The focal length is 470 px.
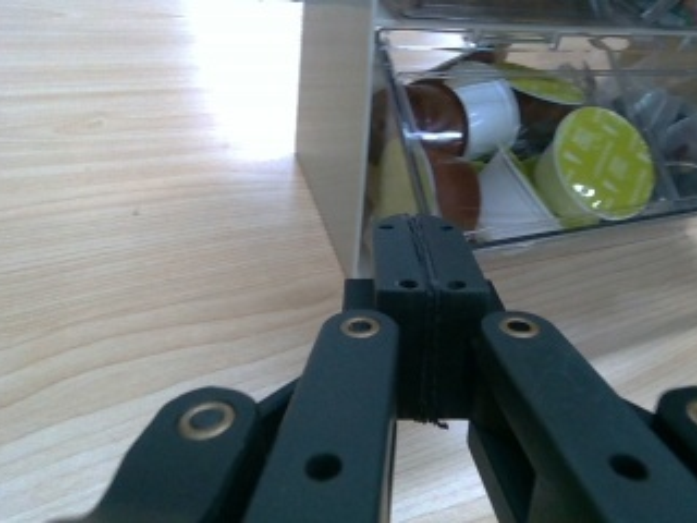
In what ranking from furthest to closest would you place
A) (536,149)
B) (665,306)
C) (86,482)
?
(665,306), (536,149), (86,482)

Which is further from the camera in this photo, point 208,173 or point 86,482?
point 208,173

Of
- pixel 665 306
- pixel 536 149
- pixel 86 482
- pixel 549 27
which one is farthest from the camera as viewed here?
pixel 665 306

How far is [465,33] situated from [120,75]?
0.278 m

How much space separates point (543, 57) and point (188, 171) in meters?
0.213

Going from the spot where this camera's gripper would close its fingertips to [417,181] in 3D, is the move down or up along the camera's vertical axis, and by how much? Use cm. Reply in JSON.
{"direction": "up", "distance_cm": 3.2}

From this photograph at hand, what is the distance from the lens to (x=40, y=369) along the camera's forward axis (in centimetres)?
20.7

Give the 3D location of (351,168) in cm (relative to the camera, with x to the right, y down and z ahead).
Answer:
(0.2, -4.4, 22.5)

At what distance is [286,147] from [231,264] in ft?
0.366

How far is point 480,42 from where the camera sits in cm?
20.4

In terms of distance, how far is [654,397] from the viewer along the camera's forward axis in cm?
23.3

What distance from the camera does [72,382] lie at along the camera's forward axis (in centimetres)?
20.5

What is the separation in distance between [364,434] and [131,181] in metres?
0.275

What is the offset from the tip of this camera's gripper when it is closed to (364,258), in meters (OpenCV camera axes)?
(-0.009, -0.004, 0.134)

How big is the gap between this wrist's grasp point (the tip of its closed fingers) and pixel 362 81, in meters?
0.116

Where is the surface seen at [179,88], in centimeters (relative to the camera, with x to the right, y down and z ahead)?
(-12.5, -12.9, 36.1)

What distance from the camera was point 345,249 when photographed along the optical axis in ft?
0.831

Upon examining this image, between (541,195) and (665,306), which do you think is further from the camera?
(665,306)

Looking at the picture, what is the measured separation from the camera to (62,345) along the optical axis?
0.215m

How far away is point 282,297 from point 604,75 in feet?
0.715

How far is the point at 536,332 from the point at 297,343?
16.6cm

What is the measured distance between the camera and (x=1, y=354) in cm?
20.9

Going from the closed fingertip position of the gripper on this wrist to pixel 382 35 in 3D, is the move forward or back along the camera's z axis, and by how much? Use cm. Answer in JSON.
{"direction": "forward", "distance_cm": 7.3}

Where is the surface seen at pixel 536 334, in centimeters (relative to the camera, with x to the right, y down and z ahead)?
(3.0, 1.2, 7.4)

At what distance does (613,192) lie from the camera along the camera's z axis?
20.1 centimetres

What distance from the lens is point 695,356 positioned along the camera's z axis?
0.256m

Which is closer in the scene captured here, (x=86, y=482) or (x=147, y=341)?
(x=86, y=482)
